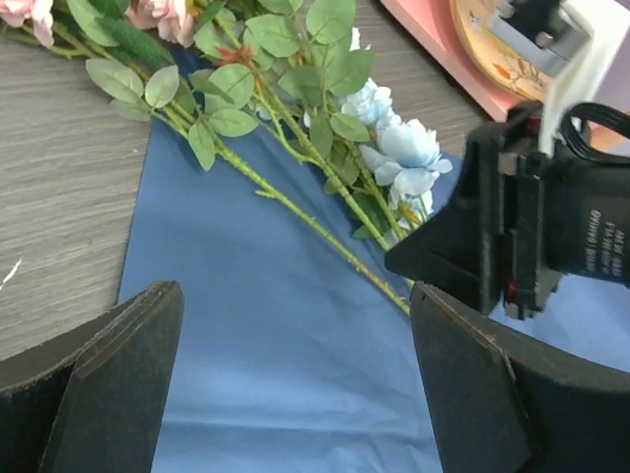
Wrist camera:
(1) What's the range from the camera to the point at (x=142, y=274) in metres? Just the number.
Solution: 0.289
(2) Checking: how far is the point at (x=172, y=297) from the point at (x=142, y=274) in metres? Just the number.
Solution: 0.166
(3) Work out how far the point at (x=365, y=341) is from the camera's viewpoint. Use metres. Just the number.
Solution: 0.356
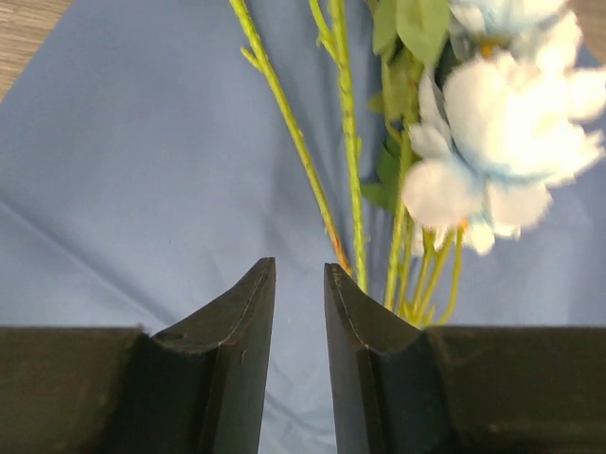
(4) What's the range from the camera to the point at (x=155, y=303) in metres? Just the number.
Solution: 0.229
(5) Checking: how far is the point at (x=243, y=430) from the point at (x=231, y=284) in metres? Just the number.
Solution: 0.148
(6) Work out how far the point at (x=113, y=233) is from the camera's viewpoint. Use metres. Just the number.
Solution: 0.217
